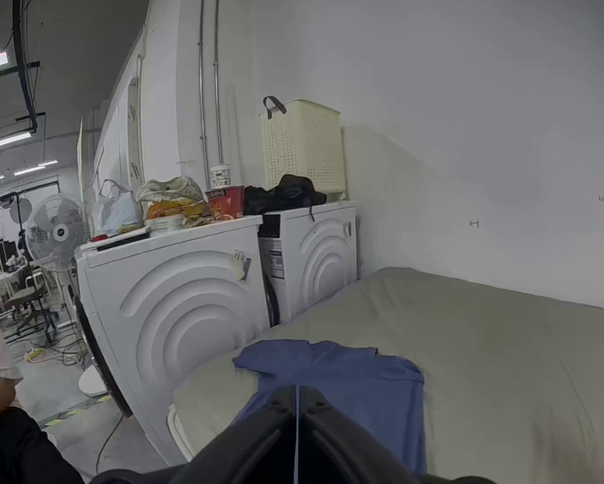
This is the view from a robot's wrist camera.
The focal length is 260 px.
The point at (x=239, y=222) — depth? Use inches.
Around 30.2 inches

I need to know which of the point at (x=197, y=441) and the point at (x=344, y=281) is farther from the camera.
The point at (x=344, y=281)

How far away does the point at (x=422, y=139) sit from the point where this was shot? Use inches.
Around 44.4 inches

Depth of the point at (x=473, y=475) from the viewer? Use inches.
Around 8.6 inches

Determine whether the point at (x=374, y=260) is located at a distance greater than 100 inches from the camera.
No

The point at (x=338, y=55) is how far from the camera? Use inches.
Around 51.4 inches

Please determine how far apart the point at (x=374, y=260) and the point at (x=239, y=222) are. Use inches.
Around 35.7 inches

